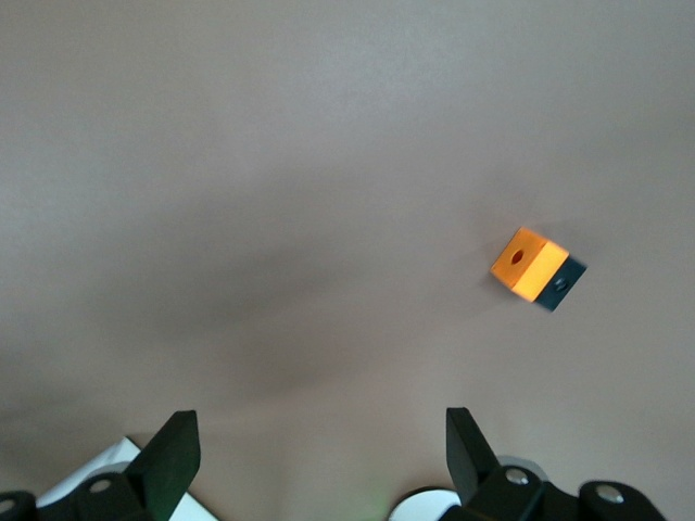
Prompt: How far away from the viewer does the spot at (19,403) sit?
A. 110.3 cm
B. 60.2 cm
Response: B

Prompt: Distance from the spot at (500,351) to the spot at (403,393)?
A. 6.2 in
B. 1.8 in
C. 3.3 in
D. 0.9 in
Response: A

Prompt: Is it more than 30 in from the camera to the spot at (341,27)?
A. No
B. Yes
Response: A

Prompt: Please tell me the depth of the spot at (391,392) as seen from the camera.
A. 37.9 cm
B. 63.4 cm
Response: B

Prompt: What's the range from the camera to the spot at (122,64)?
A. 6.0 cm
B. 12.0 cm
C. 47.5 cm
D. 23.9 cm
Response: C

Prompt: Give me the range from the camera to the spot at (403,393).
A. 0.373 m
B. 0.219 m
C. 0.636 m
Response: C

